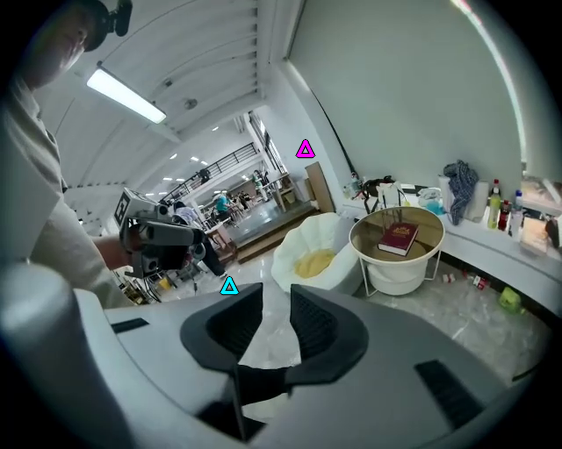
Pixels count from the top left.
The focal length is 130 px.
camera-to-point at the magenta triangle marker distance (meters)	2.11
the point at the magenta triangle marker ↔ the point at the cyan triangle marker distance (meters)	2.64
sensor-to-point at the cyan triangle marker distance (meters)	1.94
